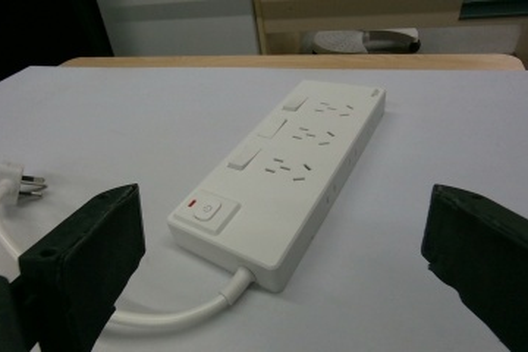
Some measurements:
If the plug were pushed to the left in the image, would it end up nearer the photo's centre?
[1] yes
[2] no

2

If the arm on the image's left takes whichever of the two is further left, which does it take, the plug or the strip?
[1] the strip
[2] the plug

2

